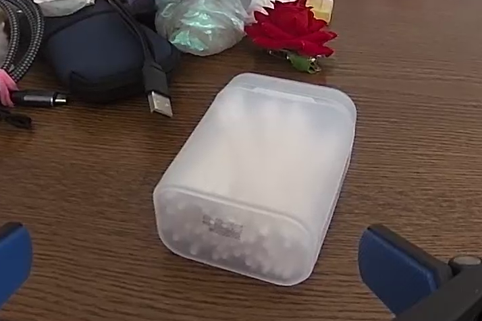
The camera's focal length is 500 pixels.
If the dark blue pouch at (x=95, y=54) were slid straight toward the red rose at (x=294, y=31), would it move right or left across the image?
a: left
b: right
b
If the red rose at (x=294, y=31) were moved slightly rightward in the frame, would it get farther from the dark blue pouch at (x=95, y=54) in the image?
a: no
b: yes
b
